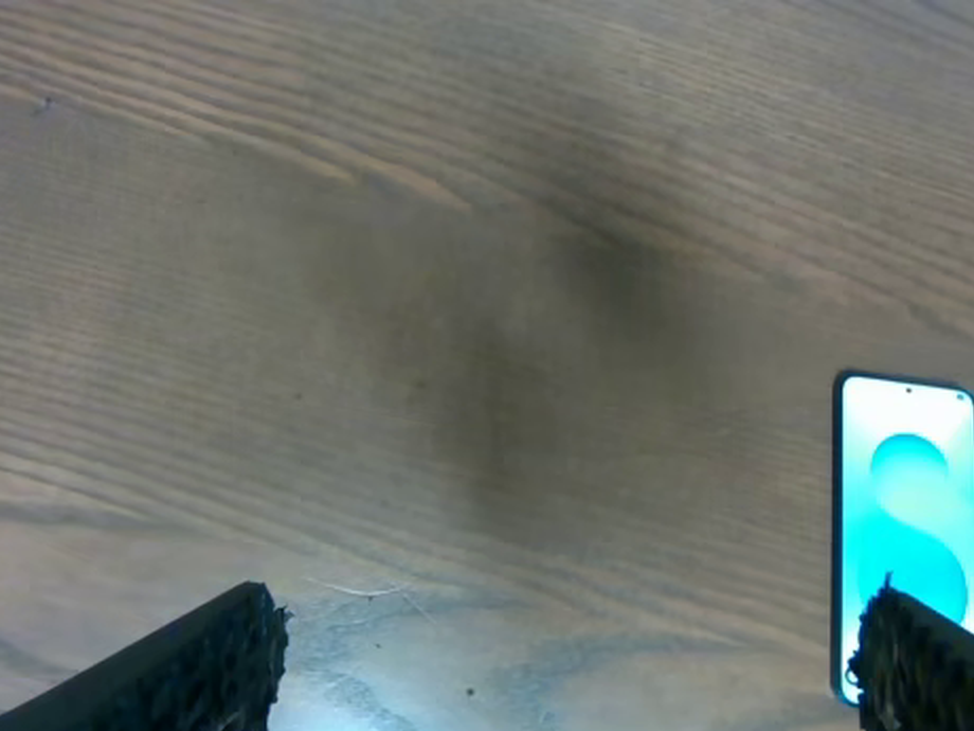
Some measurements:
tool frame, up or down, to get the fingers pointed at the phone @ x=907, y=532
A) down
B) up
A)
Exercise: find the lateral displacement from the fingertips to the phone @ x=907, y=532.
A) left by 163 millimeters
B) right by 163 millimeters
B)
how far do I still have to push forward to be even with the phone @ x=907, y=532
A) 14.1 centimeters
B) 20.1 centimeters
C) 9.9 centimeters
B)
